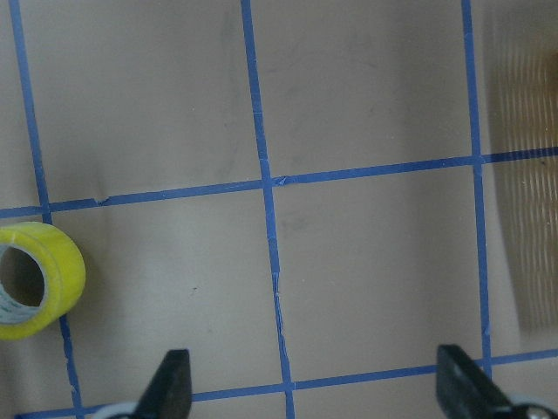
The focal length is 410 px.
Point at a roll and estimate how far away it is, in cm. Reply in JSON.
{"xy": [41, 261], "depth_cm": 39.6}
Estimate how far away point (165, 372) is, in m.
0.127
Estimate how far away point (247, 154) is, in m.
0.449
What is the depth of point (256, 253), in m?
0.461
